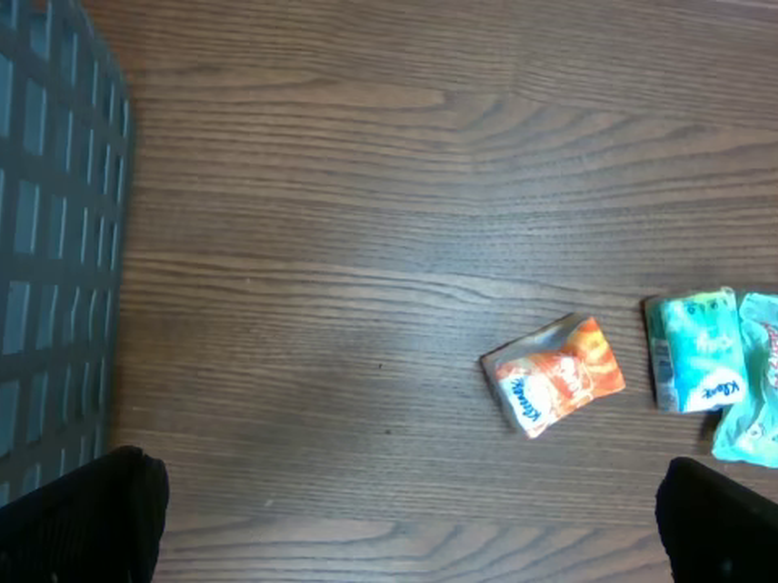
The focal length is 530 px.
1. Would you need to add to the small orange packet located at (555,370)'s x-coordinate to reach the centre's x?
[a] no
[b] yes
a
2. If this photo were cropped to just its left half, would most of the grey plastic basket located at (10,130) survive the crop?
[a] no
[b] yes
b
